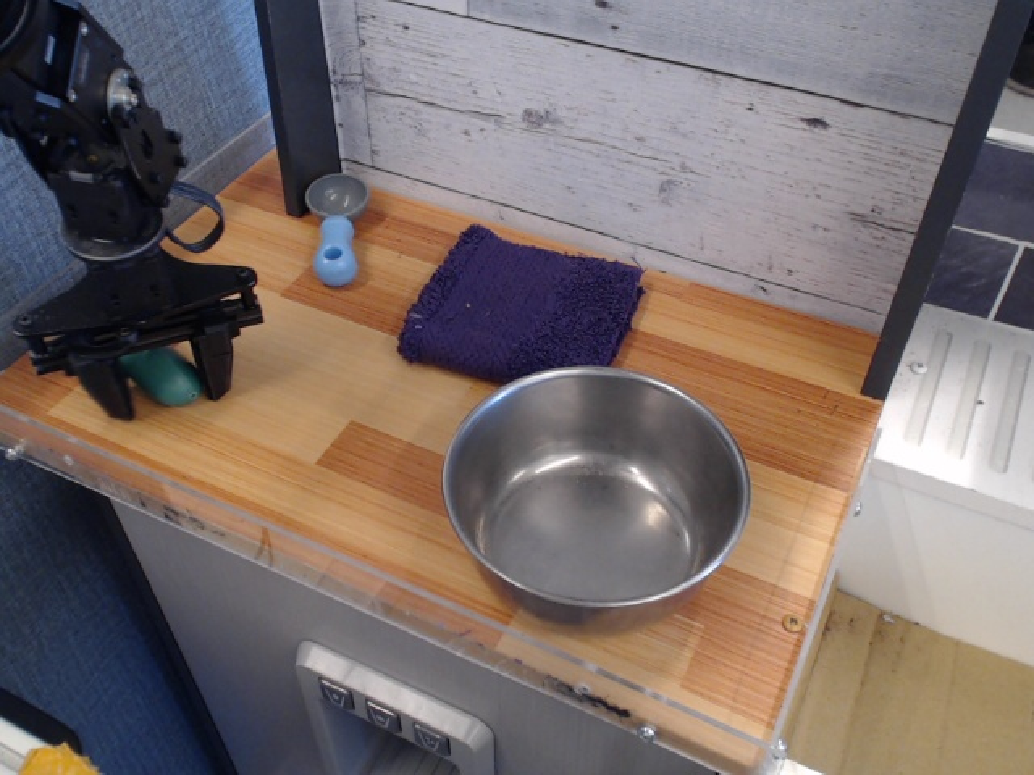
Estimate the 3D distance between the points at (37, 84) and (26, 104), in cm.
1.0
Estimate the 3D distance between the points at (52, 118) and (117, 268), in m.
0.091
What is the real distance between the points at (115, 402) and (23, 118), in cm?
16.4
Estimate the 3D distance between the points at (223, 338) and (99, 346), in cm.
5.4
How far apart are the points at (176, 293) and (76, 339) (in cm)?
4.7
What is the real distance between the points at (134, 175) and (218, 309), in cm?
9.4
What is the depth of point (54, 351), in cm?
43.8
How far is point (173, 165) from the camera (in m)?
0.400
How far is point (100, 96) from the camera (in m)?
0.334
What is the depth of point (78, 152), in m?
0.376
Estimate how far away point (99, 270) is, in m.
0.403
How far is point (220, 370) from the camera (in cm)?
47.0
